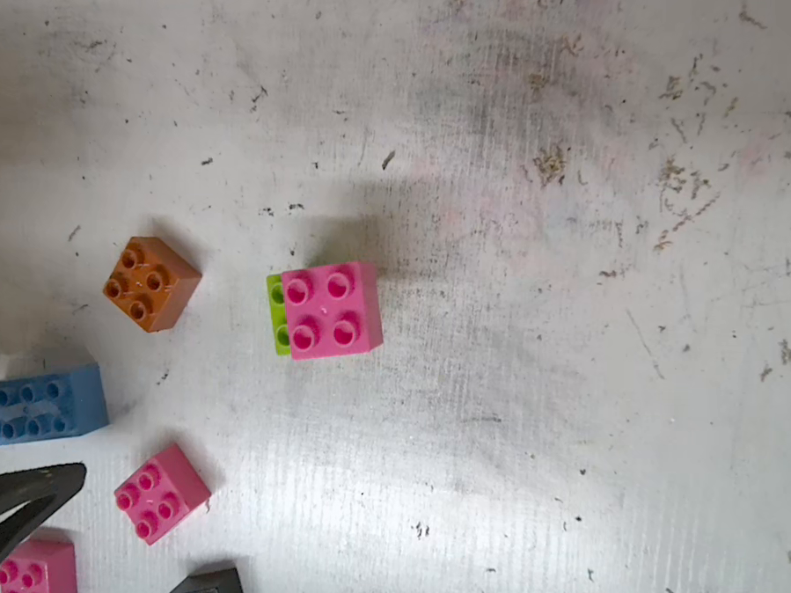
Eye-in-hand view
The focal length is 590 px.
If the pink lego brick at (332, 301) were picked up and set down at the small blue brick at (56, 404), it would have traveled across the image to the left.
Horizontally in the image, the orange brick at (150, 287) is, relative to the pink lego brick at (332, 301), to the left.
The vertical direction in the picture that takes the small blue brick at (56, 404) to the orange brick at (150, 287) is up.
